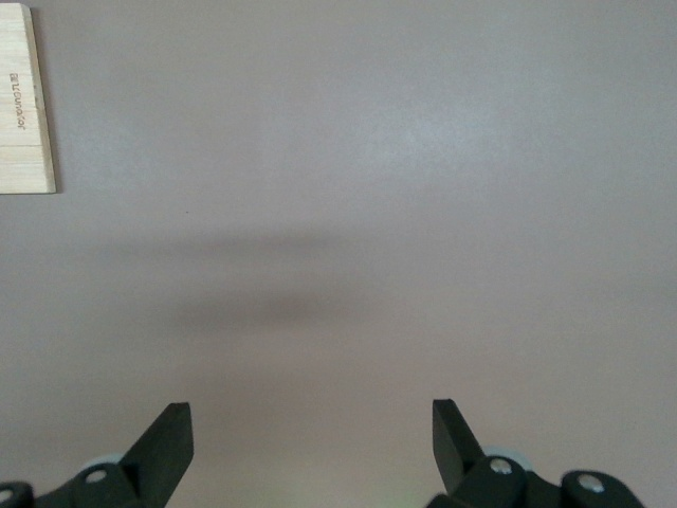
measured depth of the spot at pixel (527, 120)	54 centimeters.
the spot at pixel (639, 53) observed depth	52 centimeters.
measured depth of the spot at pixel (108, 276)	59 centimeters.
